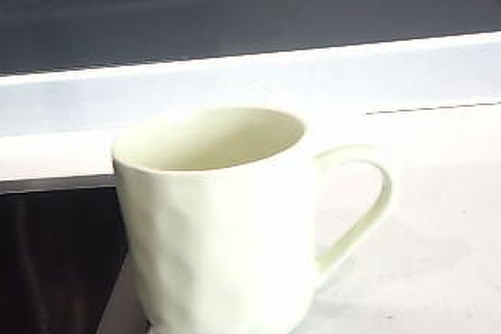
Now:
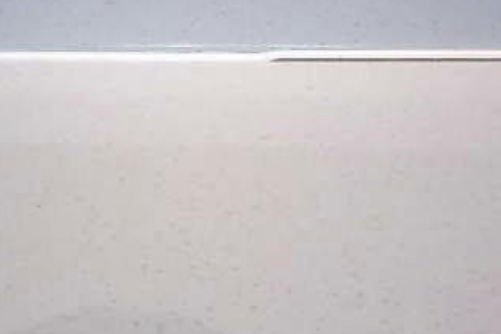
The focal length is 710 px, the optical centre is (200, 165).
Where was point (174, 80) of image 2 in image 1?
hidden
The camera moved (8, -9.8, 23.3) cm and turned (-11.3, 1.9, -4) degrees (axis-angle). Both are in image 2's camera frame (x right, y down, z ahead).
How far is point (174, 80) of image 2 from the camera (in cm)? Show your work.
In image 1: hidden, so can't triangulate
Depth ≈ 34.1 cm
